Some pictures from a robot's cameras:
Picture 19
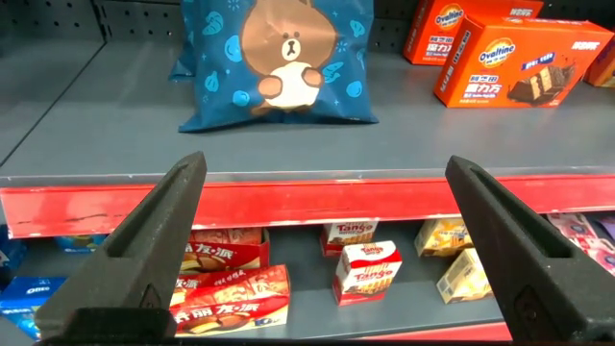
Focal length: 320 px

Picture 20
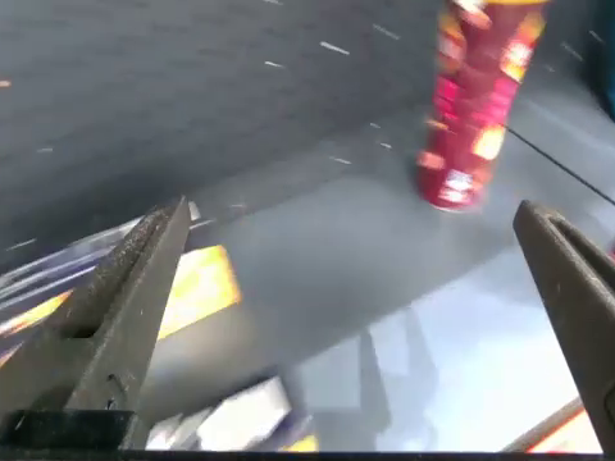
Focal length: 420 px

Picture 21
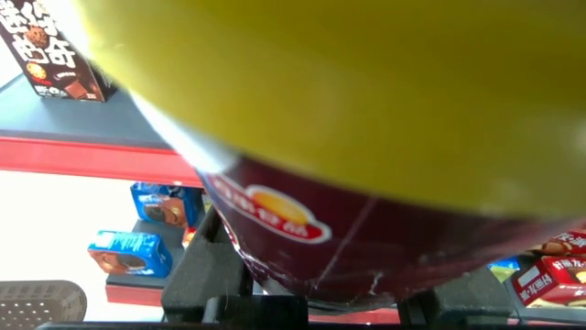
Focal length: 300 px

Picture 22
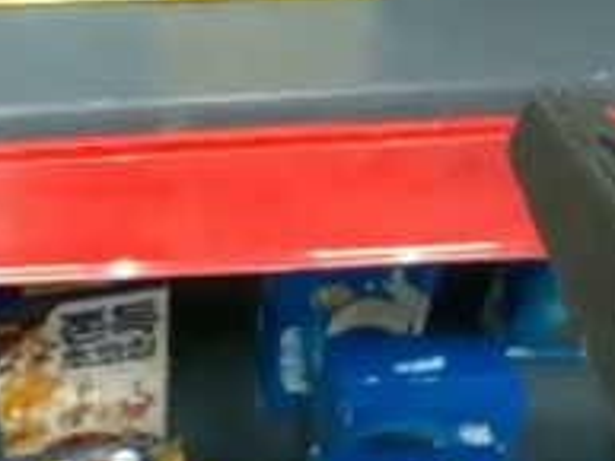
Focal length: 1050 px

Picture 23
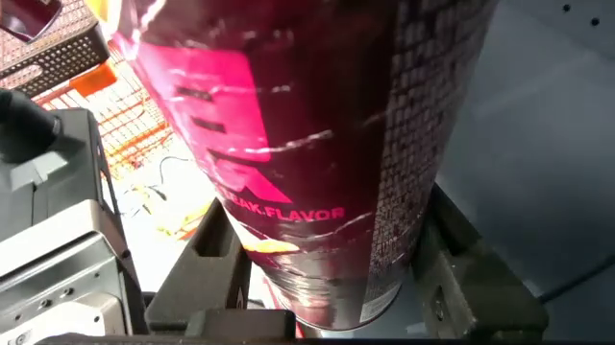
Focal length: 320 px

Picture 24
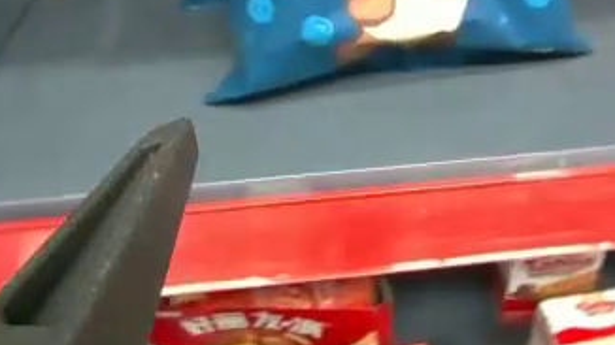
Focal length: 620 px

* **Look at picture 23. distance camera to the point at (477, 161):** 0.23 m
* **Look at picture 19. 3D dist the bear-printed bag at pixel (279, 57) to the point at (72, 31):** 0.34 m
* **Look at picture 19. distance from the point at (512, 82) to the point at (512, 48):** 0.05 m
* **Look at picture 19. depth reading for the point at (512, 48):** 0.36 m
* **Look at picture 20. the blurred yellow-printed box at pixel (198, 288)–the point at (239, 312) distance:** 0.05 m
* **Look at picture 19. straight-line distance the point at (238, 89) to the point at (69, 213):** 0.17 m
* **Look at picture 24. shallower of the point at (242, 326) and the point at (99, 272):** the point at (99, 272)
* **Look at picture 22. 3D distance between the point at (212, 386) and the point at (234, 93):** 0.44 m
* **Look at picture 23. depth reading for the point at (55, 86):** 0.61 m
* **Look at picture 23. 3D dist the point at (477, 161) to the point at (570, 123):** 0.08 m
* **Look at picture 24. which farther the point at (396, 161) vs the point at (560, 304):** the point at (560, 304)
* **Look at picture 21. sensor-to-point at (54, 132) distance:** 0.34 m
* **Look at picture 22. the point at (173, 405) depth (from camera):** 0.70 m
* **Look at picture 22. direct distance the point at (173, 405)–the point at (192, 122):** 0.44 m
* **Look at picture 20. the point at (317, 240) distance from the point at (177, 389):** 0.18 m
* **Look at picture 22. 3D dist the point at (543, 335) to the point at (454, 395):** 0.20 m
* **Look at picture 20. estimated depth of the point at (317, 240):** 0.41 m
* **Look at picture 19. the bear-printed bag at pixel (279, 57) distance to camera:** 0.30 m
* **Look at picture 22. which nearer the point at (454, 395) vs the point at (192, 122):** the point at (192, 122)
